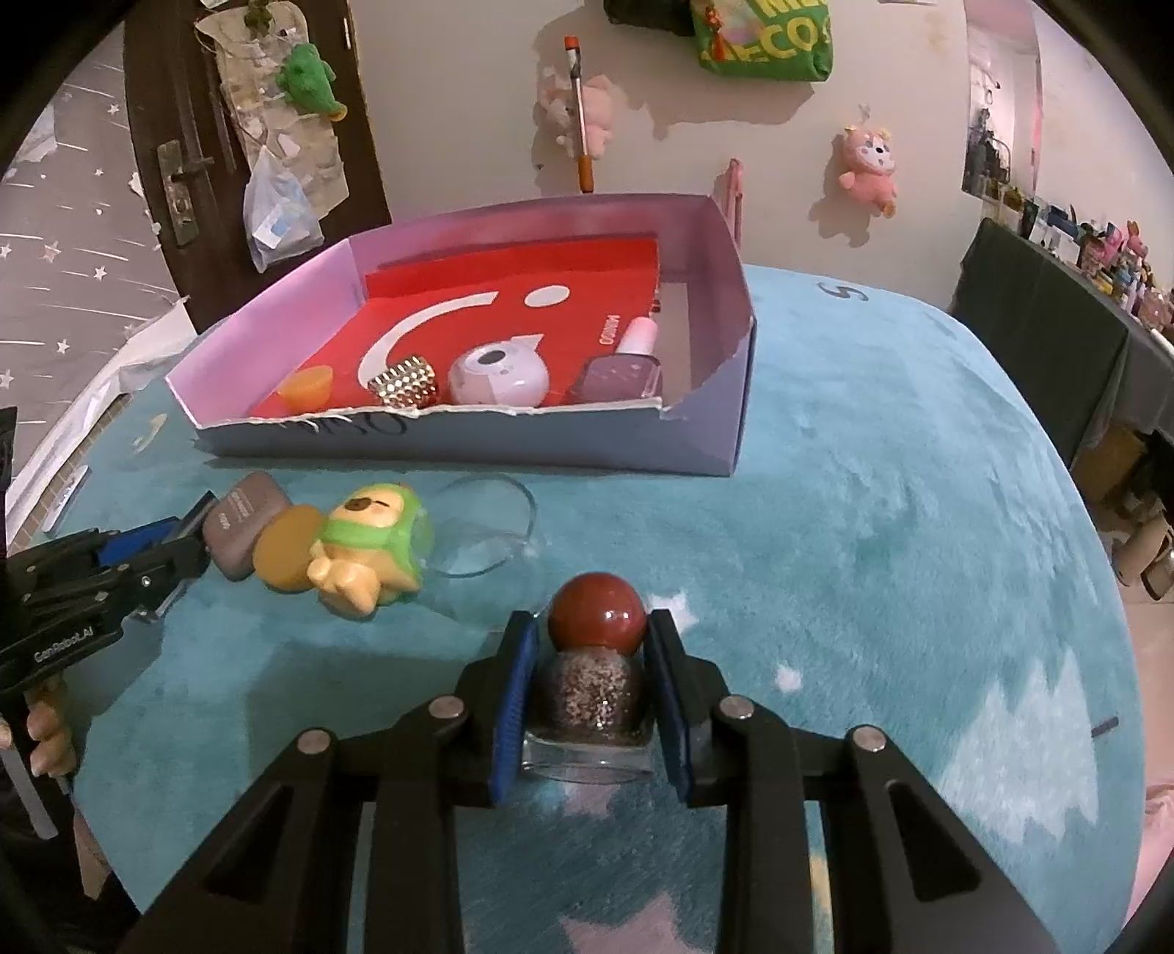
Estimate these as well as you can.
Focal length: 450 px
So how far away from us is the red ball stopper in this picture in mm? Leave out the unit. 110
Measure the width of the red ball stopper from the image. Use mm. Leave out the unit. 25
